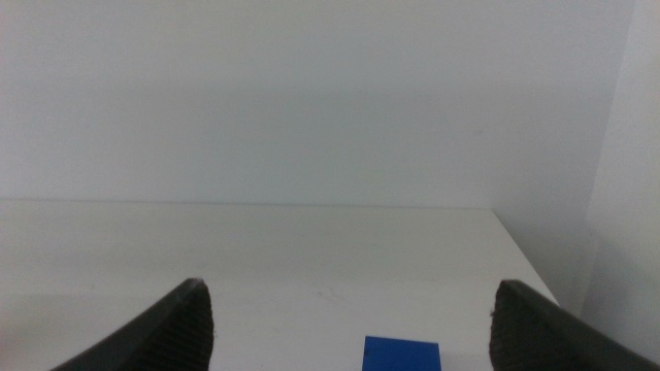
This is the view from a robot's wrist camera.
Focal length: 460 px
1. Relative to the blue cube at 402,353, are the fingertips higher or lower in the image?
In the image, the fingertips appear higher than the blue cube at 402,353.
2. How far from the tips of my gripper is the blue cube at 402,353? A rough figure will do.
23 cm from the fingertips.
